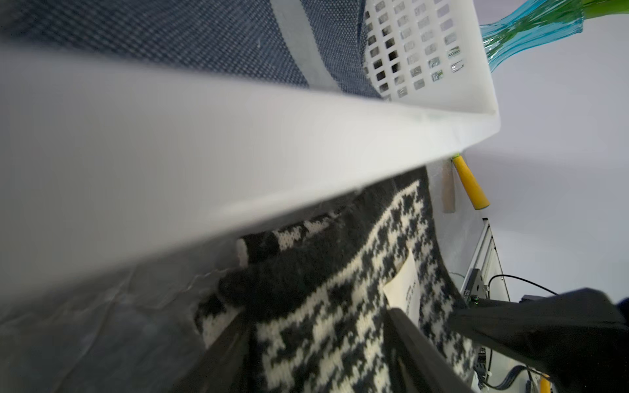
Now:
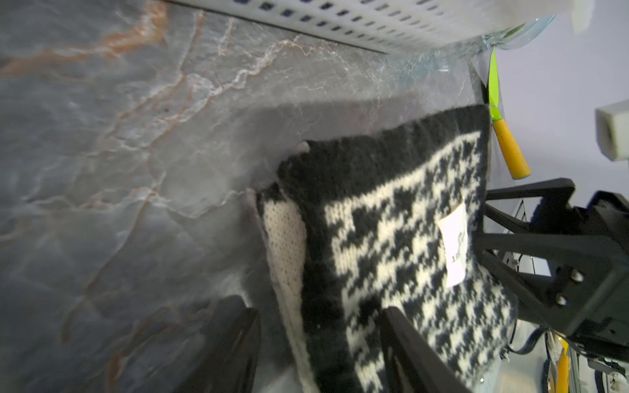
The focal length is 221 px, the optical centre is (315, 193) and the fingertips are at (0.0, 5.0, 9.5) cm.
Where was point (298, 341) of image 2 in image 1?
out of view
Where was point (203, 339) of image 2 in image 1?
out of view
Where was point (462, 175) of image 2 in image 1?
[405, 228]
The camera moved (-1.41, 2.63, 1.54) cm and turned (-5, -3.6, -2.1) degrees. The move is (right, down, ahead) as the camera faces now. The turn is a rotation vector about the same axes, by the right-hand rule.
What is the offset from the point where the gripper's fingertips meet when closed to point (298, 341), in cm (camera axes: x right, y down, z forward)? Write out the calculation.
Same point in image 1: out of view, so can't triangulate
Depth by eye ≈ 9.5 cm
Right of the camera ≈ -0.7 cm
Down from the camera ≈ 6.0 cm
From the fingertips = (right, down, depth) - fingertips = (-0.7, 6.0, 9.5) - (0.0, 5.0, 9.5) = (-0.7, 1.0, 0.0) cm
Would closing now pinch that exact spot? yes
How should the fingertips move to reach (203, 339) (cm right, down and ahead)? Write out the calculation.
Same point in image 1: out of view, so can't triangulate
Depth by eye ≈ 8.7 cm
Right of the camera ≈ -4.4 cm
Down from the camera ≈ 5.4 cm
From the fingertips = (right, down, depth) - fingertips = (-4.4, 5.4, 8.7) - (0.0, 5.0, 9.5) = (-4.4, 0.4, -0.8) cm
Would closing now pinch that exact spot? maybe
